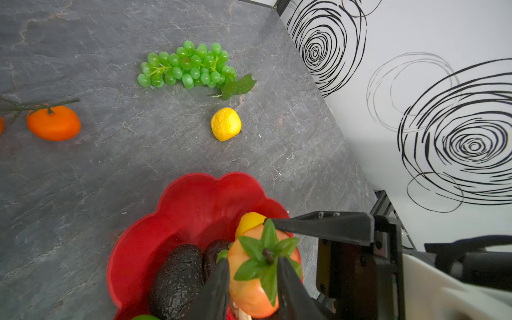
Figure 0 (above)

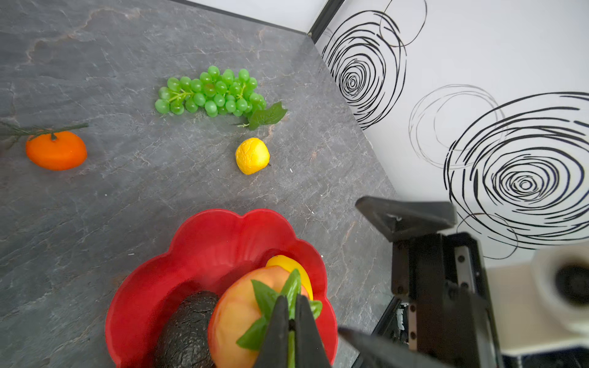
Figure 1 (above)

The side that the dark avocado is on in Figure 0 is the left.
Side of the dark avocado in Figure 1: left.
